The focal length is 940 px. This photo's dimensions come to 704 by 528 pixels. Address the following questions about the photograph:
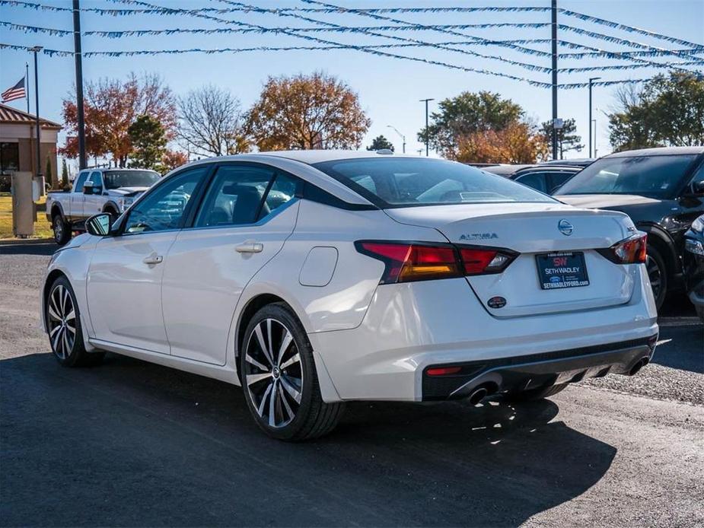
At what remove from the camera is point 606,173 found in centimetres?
1117

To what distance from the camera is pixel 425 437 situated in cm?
526

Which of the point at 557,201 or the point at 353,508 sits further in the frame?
the point at 557,201

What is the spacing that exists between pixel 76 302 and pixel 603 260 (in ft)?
13.4

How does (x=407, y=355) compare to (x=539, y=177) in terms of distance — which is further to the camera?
(x=539, y=177)

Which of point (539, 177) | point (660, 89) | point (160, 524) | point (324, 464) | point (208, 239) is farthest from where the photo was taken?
point (660, 89)

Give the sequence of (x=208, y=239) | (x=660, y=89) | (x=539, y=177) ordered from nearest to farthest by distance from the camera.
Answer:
1. (x=208, y=239)
2. (x=539, y=177)
3. (x=660, y=89)

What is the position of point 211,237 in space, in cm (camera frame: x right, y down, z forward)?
(-86, -16, 572)

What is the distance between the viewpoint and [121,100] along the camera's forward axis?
6253 centimetres

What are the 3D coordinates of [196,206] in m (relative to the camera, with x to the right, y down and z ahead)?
(-1.01, -0.37, 6.07)

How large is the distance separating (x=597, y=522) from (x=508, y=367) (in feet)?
2.86

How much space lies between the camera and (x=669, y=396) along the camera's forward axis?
6254mm

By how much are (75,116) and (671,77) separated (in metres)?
38.6

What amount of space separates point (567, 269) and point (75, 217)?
21382 millimetres

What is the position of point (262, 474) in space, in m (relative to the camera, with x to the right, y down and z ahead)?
(-0.44, 1.03, 4.59)

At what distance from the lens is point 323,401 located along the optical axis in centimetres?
486

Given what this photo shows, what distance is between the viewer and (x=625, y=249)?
5125mm

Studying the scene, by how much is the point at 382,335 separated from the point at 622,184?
6.97 meters

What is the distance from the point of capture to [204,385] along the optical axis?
6703 millimetres

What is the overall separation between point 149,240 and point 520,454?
2.91 meters

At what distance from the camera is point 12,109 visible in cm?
6469

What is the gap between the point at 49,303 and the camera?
7.58m

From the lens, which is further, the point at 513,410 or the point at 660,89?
the point at 660,89
